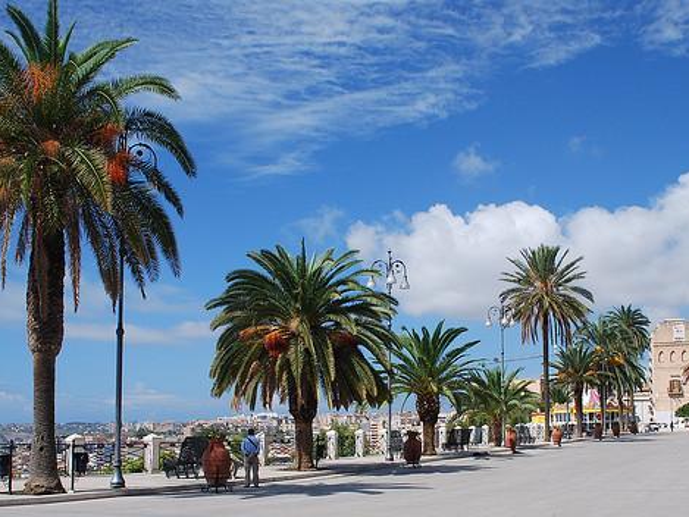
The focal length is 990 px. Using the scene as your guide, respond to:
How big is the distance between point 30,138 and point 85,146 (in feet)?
4.21

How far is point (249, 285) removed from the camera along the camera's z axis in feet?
108

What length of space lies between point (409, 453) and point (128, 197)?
16.8 metres

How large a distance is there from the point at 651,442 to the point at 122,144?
50.1 metres

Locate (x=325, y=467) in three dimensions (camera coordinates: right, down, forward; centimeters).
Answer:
(-67, 738, 3494)

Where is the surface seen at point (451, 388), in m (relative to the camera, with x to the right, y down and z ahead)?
(4.89, 5.93, 45.19)

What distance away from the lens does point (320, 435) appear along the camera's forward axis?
4454 cm

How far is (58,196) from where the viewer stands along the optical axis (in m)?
23.0

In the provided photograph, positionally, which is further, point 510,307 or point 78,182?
point 510,307

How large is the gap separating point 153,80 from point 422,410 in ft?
84.4

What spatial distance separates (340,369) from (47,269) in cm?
1291

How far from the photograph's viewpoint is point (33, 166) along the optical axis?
21.9 meters

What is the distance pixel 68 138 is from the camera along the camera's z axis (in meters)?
23.3

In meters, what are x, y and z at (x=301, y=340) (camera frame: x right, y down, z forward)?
(-1.37, 2.63, 31.93)

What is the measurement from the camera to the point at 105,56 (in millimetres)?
23742

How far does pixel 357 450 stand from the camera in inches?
1827

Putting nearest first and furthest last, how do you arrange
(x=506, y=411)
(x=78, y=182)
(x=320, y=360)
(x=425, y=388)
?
(x=78, y=182)
(x=320, y=360)
(x=425, y=388)
(x=506, y=411)

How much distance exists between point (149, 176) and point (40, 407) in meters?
6.28

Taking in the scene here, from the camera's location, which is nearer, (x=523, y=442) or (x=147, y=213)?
(x=147, y=213)

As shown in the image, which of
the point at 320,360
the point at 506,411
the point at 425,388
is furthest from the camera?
the point at 506,411

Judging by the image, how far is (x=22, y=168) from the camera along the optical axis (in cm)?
2180

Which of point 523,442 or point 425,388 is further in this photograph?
point 523,442

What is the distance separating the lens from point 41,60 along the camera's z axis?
23.4 m
